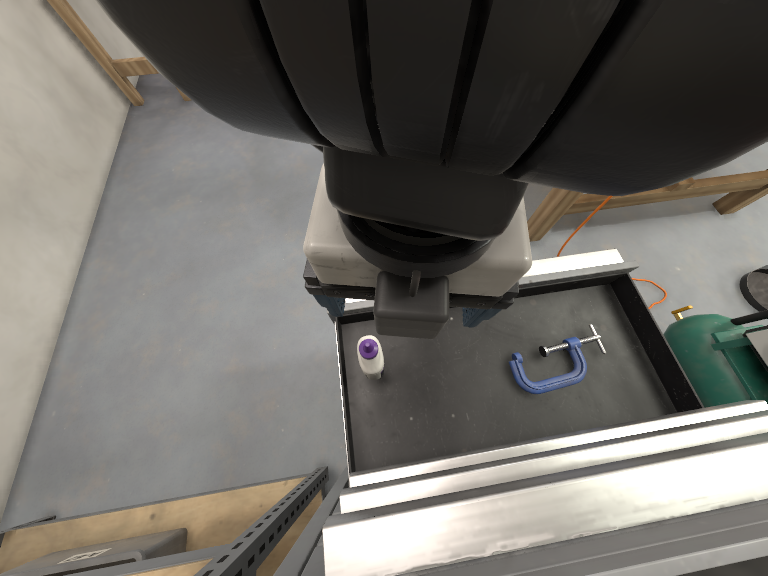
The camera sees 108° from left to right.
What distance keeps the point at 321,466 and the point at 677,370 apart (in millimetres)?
966

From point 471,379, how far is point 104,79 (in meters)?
2.34

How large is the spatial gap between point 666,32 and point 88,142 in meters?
2.10

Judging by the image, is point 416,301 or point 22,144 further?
point 22,144

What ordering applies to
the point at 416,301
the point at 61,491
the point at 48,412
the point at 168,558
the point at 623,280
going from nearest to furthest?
1. the point at 416,301
2. the point at 168,558
3. the point at 623,280
4. the point at 61,491
5. the point at 48,412

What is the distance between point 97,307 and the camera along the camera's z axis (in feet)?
3.81

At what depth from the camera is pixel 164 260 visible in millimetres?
1247

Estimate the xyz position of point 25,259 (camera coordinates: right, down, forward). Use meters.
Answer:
(-1.338, -0.106, 1.041)

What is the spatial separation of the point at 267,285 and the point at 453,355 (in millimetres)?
914

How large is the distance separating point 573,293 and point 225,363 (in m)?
1.15

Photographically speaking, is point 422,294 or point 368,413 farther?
point 368,413

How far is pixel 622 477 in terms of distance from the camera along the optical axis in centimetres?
21.4

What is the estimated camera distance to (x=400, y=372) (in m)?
0.55

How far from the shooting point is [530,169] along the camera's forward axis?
48 millimetres

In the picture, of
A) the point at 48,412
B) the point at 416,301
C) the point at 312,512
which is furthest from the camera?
the point at 48,412

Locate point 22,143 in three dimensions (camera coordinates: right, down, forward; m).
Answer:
(-1.408, -0.563, 1.086)

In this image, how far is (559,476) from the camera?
224mm

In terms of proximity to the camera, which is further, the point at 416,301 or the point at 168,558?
the point at 168,558

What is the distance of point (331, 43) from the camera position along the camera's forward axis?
3.3cm

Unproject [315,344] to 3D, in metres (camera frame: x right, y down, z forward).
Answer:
(-0.269, 0.222, 1.095)

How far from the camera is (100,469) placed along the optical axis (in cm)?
93.3

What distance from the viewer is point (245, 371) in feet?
3.46

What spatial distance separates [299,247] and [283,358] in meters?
0.50
